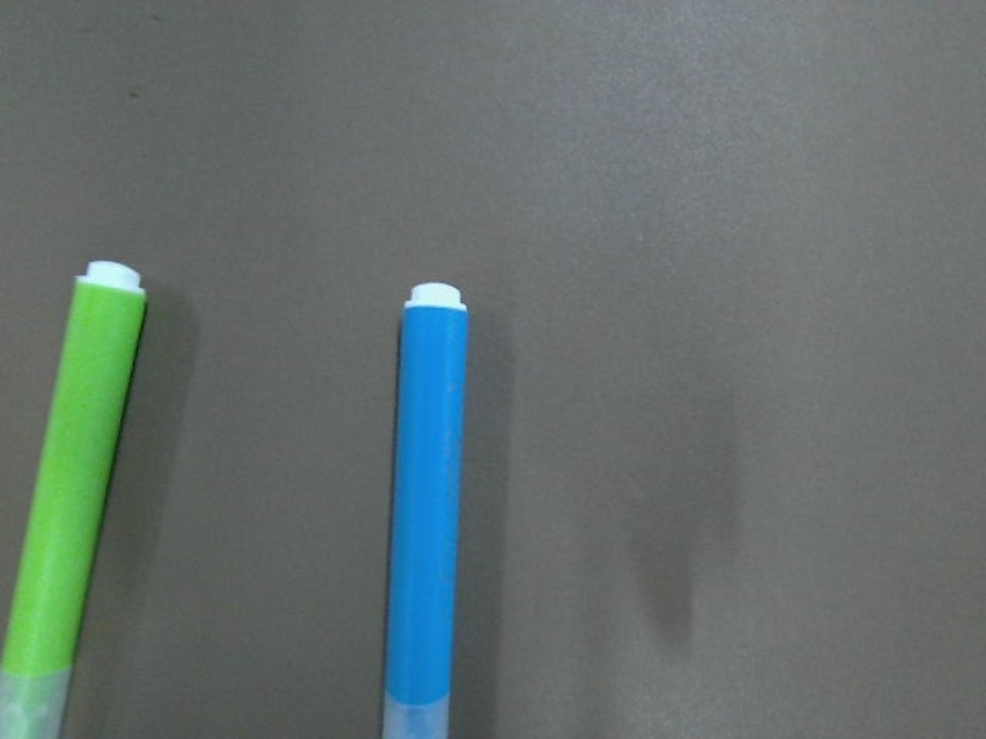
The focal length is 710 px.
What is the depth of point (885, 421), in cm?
18.1
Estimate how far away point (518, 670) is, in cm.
17.7
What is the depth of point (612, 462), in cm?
17.9
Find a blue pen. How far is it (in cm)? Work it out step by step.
Position in the image: (436, 319)
Edge pixels: (394, 510), (457, 513)
Size in the image = √((457 - 394)² + (513 - 510)²) = 63 px
Physical size ≈ 1.5 cm
Distance from the camera = focal length · physical size / size in the image = 710 · 1.5 / 63 = 16.9 cm
